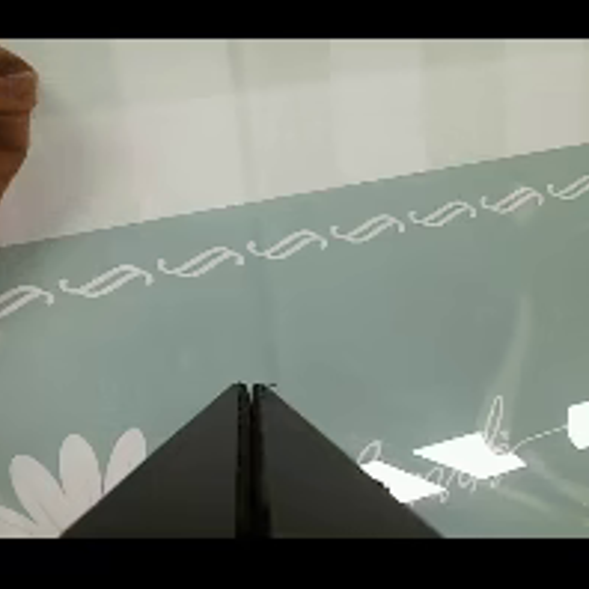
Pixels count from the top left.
Prompt: Work out how much farther the surface at <536, 96> lies from the camera than the surface at <176, 123> does.
Response: 5.8 cm.

Prompt: Range to the surface at <141, 275>?
Response: 25.2 cm.

Prompt: distance camera the surface at <188, 260>
Response: 25.8 cm.

Prompt: i need the depth for the surface at <462, 215>
Response: 30.2 cm.

Prompt: The surface at <373, 114> is less than 21 cm from camera, true? Answer yes or no.
Response: No.

